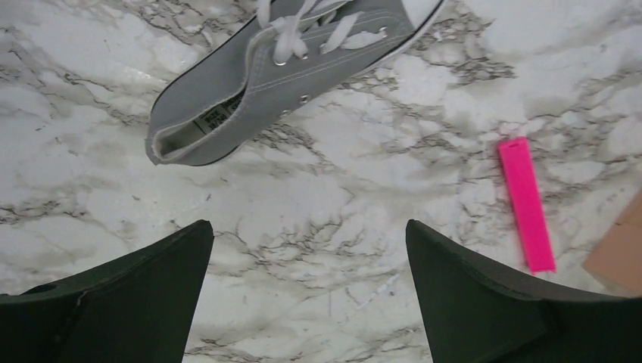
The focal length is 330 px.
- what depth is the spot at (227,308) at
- 0.303 metres.
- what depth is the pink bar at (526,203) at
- 0.331 metres.
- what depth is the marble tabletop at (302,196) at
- 0.293 metres.
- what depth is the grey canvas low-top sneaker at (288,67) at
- 0.206 metres.
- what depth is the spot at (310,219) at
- 0.300 metres.
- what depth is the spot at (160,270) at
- 0.099 metres.
